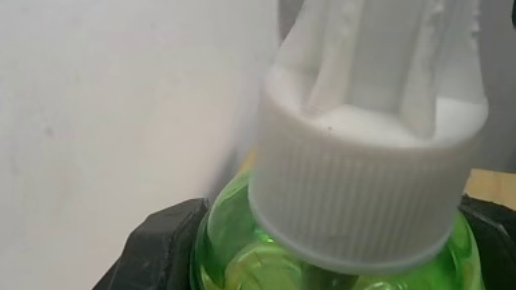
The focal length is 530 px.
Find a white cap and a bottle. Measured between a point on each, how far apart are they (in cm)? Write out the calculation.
White cap: at (373, 114), depth ~ 5.7 cm
Bottle: at (337, 285), depth ~ 6.5 cm
Gap across the image ~ 2.0 cm
Depth gap = 6.5 - 5.7 = 0.8 cm
Total distance = sqrt(gap across the image**2 + depth gap**2) = sqrt(2.0**2 + 0.8**2) = 2.2 cm
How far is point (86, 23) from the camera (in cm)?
29.0
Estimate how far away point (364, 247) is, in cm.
6.1
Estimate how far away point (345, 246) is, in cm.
6.1
